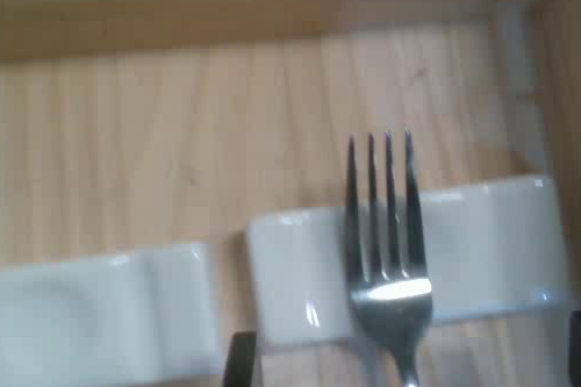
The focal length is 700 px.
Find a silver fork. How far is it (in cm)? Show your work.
Pixel: (391, 294)
Edges: (351, 301), (430, 290)
Apparent span = √((430 - 351)² + (301 - 290)²) = 80 px
Actual span ≈ 2.5 cm
Distance from the camera = focal length · actual span / apparent span = 700 · 2.5 / 80 = 21.9 cm
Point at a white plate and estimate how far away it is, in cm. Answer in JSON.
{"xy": [101, 323], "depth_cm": 22.3}
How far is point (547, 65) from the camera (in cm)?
25.4
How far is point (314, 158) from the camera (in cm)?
25.7
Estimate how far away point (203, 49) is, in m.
0.263
